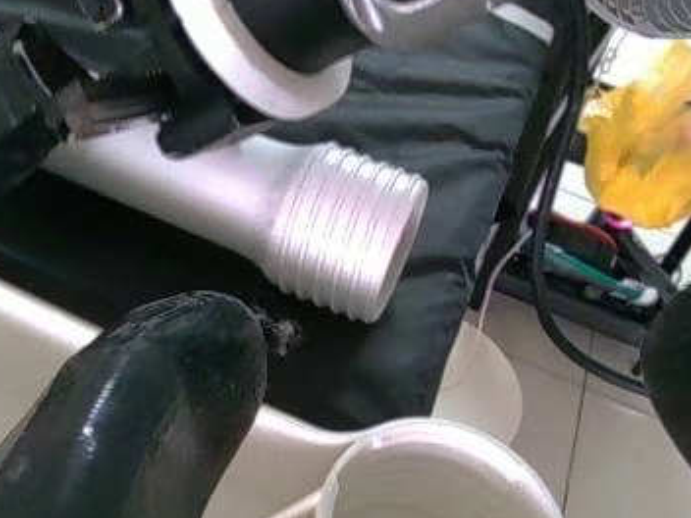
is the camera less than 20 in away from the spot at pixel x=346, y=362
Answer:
yes
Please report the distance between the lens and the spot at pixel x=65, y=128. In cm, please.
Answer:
The spot at pixel x=65, y=128 sits about 22.2 cm away.
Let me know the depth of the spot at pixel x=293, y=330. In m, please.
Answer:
Estimated at 0.274 m.
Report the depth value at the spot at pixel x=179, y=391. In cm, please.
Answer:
Its depth is about 7.7 cm.
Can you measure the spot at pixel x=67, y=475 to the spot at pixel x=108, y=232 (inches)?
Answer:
The distance is about 9.1 in.
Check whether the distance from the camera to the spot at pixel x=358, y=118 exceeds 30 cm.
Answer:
yes
